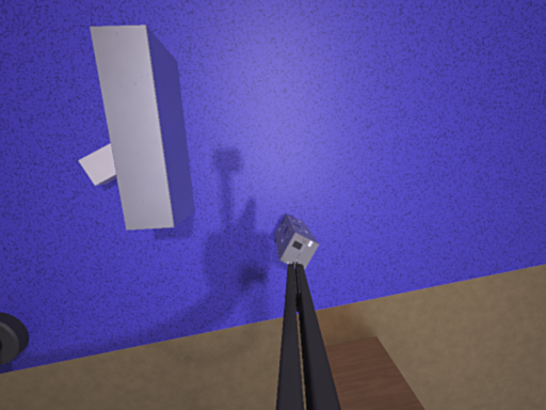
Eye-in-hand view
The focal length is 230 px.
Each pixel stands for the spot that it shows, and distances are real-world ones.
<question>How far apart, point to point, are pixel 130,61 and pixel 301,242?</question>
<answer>0.278 metres.</answer>
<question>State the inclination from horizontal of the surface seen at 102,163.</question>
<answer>0 degrees.</answer>
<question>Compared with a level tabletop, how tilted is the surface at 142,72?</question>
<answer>0 degrees.</answer>
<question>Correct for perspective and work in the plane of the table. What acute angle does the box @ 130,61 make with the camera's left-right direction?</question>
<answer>87 degrees.</answer>
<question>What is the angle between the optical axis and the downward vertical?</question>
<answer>11 degrees.</answer>
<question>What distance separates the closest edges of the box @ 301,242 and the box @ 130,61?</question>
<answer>0.137 metres.</answer>
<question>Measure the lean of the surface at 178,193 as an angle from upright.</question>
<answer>0 degrees.</answer>
